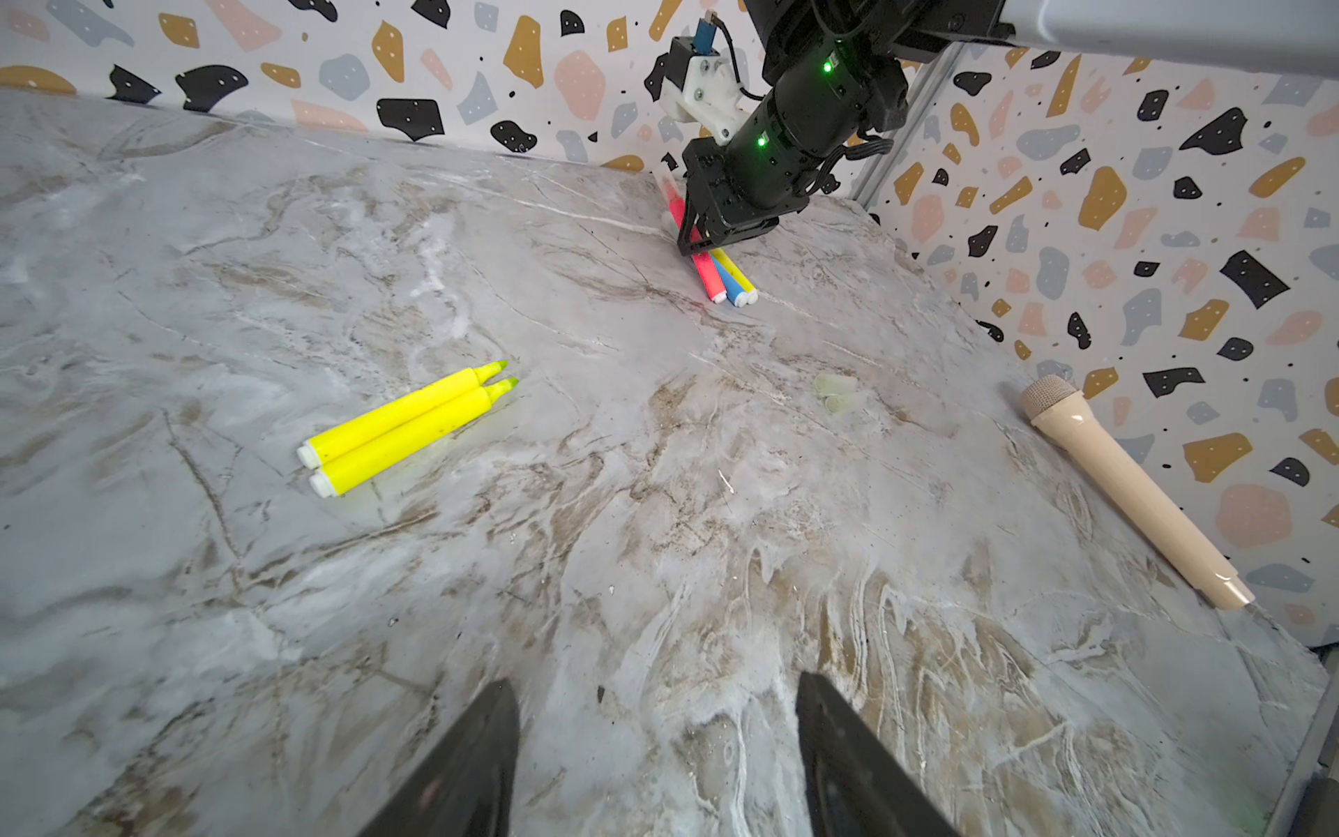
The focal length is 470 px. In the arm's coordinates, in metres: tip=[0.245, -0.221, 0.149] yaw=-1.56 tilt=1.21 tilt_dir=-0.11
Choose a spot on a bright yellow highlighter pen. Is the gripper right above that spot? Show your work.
Bright yellow highlighter pen: pixel (346, 472)
Where the gripper would land: (549, 803)
Offset right in the picture: about -0.121 m
Offset up in the picture: about 0.120 m
Picture right, in the arm's axes = (cos(yaw), sin(yaw)) = (cos(-1.56), sin(-1.56)) = (0.011, -1.000)
Picture up, in the arm's axes = (-sin(yaw), cos(yaw)) = (1.000, 0.011)
Move = offset right * picture right + offset up * picture up = -0.121 * (0.011, -1.000) + 0.120 * (1.000, 0.011) = (0.119, 0.122) m
Goal = tip + move = (0.245, -0.221) + (0.119, 0.122) = (0.364, -0.099) m
Distance to move = sqrt(0.119^2 + 0.122^2) = 0.170 m
Lined up (within 0.02 m)? 0.170 >= 0.02, so no
